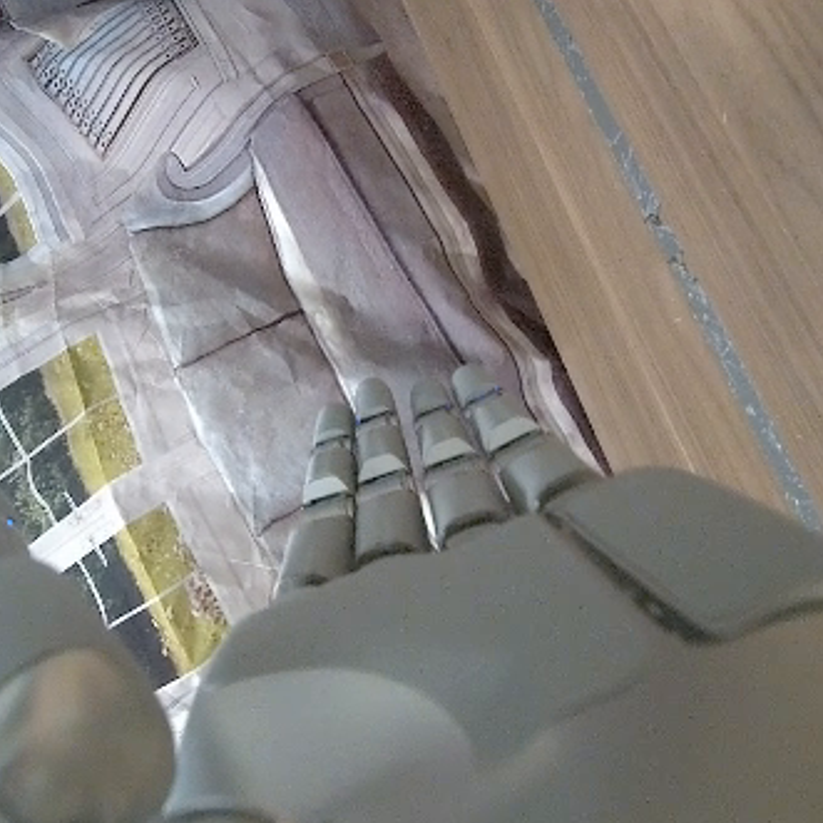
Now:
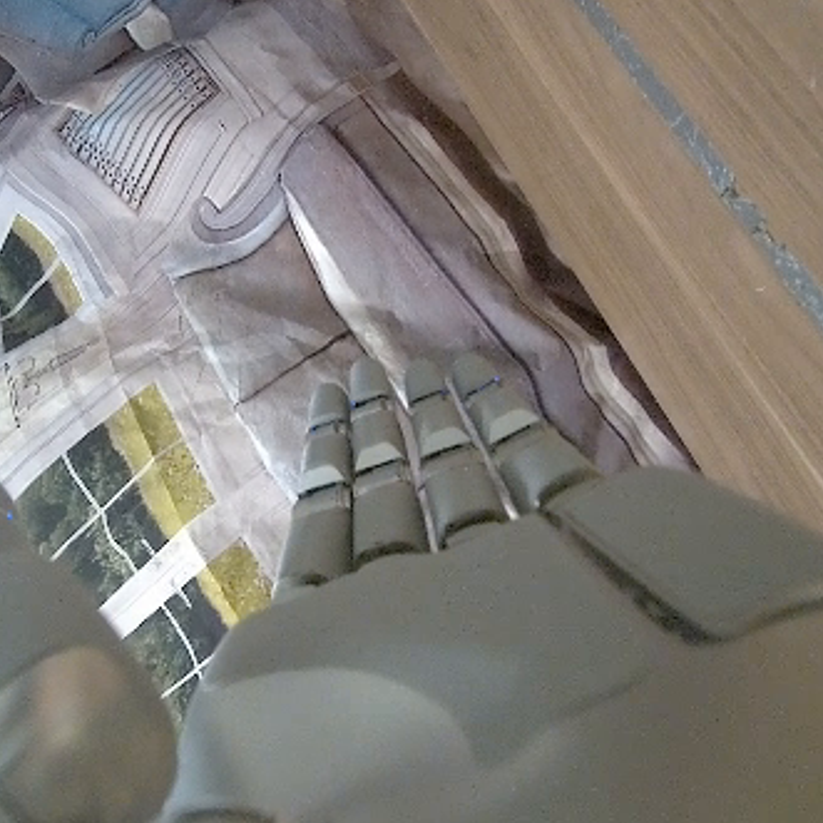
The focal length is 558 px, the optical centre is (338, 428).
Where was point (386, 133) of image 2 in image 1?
[360, 115]
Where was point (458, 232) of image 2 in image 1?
[419, 226]
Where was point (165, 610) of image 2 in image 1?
[80, 566]
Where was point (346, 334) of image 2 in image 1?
[297, 313]
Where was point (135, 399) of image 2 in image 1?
[74, 348]
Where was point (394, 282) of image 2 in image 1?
[351, 268]
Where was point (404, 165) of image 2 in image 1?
[373, 150]
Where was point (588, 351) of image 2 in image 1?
[532, 365]
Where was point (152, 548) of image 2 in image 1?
[74, 501]
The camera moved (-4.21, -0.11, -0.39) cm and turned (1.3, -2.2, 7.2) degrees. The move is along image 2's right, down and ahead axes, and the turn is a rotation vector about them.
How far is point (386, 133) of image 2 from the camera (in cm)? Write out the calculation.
Match in image 1: (360, 115)
Lens distortion: small, but non-square pixels can throw off triangulation
Depth by eye ≈ 59.5 cm
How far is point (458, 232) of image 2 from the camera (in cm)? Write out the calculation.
Match in image 1: (419, 226)
Lens distortion: small, but non-square pixels can throw off triangulation
Depth by eye ≈ 57.1 cm
